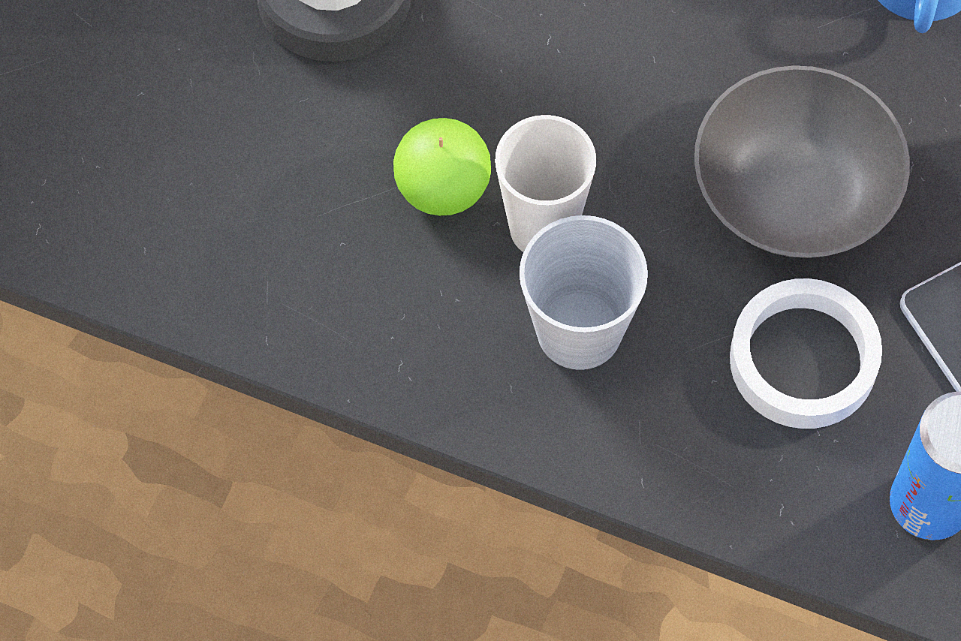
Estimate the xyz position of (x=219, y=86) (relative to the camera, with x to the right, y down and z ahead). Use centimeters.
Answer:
(-18.3, -16.4, 171.6)

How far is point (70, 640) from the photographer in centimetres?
234.9

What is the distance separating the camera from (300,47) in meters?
1.709

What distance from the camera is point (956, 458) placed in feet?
4.785

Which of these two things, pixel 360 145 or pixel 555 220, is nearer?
pixel 555 220

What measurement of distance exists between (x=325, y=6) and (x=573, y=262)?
26.0 centimetres

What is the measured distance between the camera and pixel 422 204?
164.0 centimetres

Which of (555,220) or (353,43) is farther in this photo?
(353,43)

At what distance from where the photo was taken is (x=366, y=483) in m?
2.410

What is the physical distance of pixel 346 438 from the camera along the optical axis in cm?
242.9

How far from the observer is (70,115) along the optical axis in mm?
1708

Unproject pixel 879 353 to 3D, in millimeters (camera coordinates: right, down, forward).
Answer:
(262, 22, 1605)

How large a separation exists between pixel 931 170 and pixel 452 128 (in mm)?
334

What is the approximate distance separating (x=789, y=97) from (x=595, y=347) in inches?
9.58

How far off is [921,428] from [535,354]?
0.931ft

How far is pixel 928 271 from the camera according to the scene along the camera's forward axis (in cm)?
165.5

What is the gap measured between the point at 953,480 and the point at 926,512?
0.212 ft

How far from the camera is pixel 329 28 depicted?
5.557 feet

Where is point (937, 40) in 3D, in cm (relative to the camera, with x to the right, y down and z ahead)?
(32.3, -19.8, 172.6)

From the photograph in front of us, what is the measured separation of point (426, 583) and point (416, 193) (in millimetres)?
809
